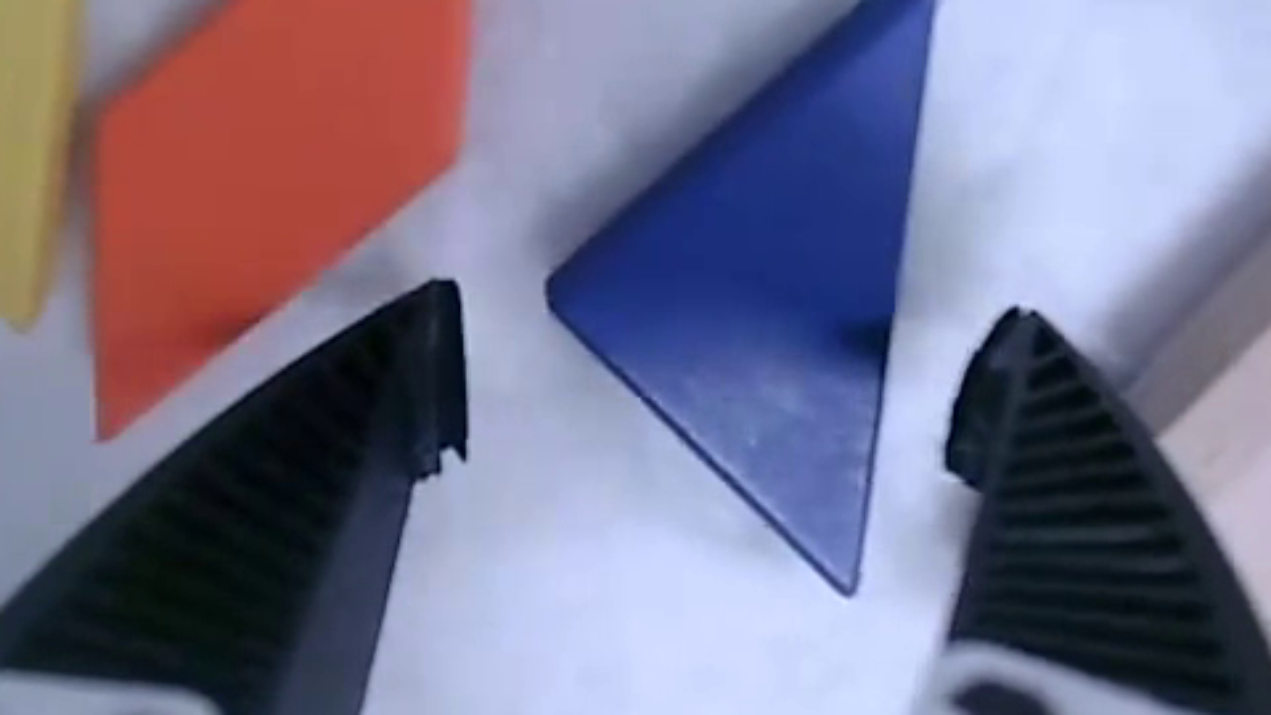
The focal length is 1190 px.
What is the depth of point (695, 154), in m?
0.123
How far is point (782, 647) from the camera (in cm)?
14.1
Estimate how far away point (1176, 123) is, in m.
0.122
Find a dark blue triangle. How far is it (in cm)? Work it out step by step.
Pixel: (779, 279)
Edge pixels: (590, 240), (897, 281)
Size in pixels = √((897 - 590)² + (281 - 240)²) = 310 px
True size ≈ 3.2 cm
Distance from the camera = focal length · true size / size in pixels = 1190 · 3.2 / 310 = 12.3 cm
